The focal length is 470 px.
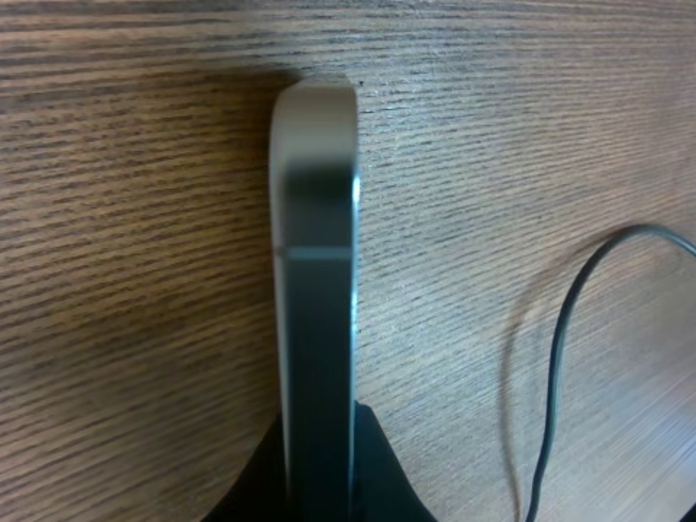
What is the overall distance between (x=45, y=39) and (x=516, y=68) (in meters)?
0.119

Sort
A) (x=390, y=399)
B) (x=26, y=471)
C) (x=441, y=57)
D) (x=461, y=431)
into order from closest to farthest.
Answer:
(x=26, y=471) < (x=441, y=57) < (x=390, y=399) < (x=461, y=431)

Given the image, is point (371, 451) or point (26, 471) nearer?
point (371, 451)

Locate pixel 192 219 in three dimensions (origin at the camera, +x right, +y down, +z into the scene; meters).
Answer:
(-0.032, -0.009, 0.096)

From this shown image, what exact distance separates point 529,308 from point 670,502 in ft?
1.411

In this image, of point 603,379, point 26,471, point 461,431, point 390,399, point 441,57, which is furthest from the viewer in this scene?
point 603,379

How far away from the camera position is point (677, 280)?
0.269m

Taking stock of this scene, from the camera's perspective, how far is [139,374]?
100 mm

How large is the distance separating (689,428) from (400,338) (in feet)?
1.293

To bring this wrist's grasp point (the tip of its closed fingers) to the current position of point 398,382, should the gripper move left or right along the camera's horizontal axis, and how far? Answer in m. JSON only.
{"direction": "right", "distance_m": 0.020}

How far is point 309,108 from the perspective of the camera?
55mm

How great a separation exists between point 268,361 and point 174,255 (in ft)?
0.127

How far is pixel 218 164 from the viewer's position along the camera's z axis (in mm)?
96

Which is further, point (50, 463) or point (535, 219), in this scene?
point (535, 219)

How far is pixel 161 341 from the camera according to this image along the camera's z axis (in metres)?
0.101

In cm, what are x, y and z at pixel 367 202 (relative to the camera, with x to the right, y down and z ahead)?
(0.5, -1.5, 12.2)

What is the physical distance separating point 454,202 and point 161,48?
0.089 meters

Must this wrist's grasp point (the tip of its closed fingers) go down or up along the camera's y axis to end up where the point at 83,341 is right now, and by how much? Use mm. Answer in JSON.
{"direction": "up", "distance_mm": 18}

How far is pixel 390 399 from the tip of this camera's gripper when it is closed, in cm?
6.2

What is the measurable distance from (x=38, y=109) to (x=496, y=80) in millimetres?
114

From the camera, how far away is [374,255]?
129mm

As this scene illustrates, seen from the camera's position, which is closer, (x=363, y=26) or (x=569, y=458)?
(x=363, y=26)

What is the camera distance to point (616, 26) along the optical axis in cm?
15.9

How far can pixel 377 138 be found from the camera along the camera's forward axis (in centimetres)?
11.7

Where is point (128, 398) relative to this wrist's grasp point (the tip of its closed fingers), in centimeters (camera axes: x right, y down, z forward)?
(-4.4, -0.4, 0.6)

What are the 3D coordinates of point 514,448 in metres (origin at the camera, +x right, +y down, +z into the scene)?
(0.077, 0.087, 0.219)

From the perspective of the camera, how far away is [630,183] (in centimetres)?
20.0
